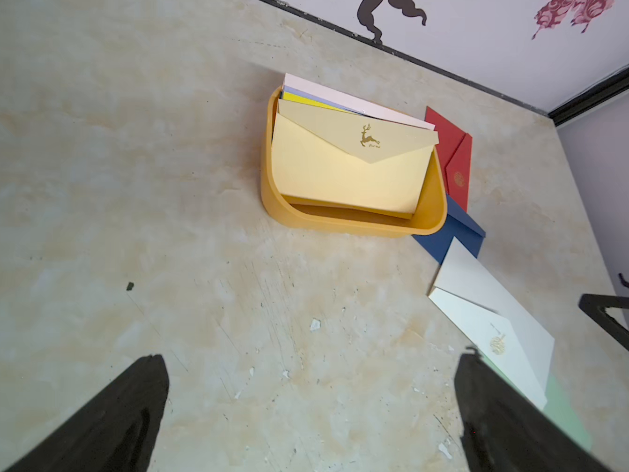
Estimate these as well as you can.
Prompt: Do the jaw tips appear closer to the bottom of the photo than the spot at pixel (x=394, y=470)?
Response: No

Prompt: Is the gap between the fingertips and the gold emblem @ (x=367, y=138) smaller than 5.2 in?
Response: No

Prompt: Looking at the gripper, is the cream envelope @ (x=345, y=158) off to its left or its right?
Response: Right

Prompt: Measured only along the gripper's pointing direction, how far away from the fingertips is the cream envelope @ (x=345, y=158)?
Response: 11 in

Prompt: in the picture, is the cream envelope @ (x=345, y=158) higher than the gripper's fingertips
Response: Yes

